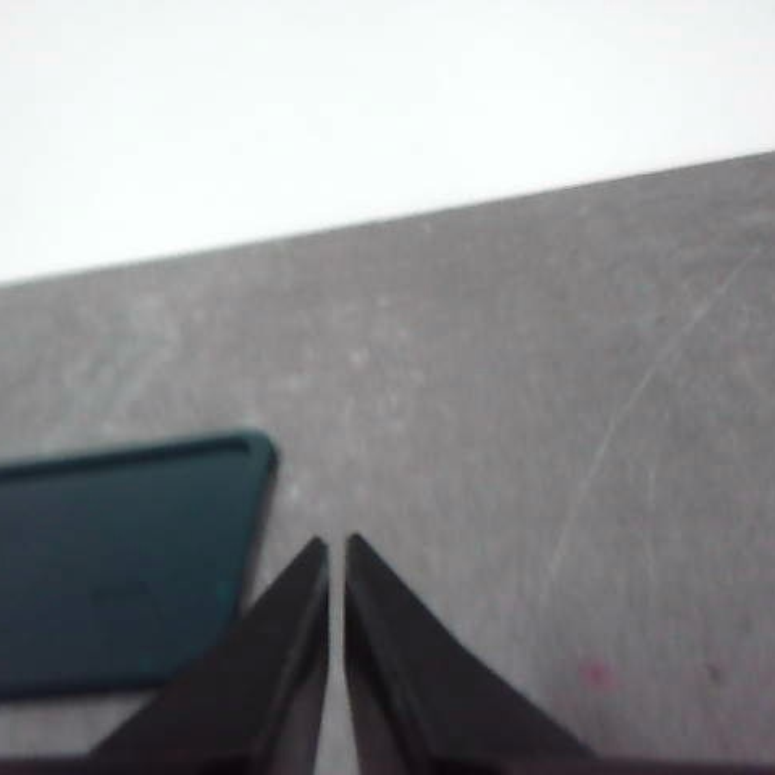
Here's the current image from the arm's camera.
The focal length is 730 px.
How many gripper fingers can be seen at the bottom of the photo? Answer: Two
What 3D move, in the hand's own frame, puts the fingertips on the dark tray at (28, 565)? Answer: Left by 0.148 m / down by 0.138 m / forward by 0.196 m.
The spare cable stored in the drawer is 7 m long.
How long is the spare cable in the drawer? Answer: 7 m
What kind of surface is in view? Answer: It is a grey, scratched surface with a few small marks on it.
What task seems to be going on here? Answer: Possibly reaching toward the tabletop
